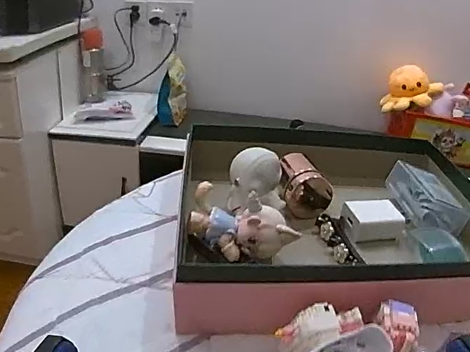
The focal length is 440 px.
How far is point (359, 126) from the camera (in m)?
1.554
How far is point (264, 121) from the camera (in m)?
1.510
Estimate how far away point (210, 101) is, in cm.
155.1
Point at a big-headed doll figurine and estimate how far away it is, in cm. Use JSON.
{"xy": [243, 230], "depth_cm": 32.9}
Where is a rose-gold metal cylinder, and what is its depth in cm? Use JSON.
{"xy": [307, 188], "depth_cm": 40.3}
